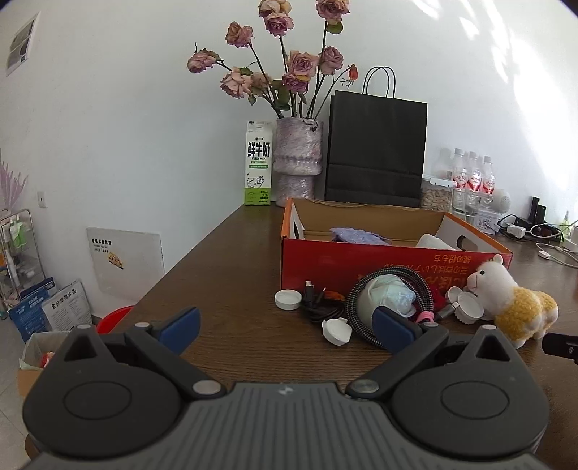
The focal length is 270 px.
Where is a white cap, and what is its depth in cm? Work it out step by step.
Location: (288, 299)
Edges: (274, 300), (301, 300)
Size in the image = 301 - 274 = 27 px
True size ≈ 3.0 cm
Distance = focal length * true size / size in the image = 270 * 3.0 / 27 = 30.0 cm
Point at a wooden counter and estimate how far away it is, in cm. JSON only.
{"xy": [231, 282], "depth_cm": 34.0}
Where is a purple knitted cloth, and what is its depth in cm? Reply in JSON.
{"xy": [356, 235], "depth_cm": 40.6}
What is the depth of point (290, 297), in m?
0.294
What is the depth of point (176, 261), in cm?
94.9
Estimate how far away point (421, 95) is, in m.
0.656
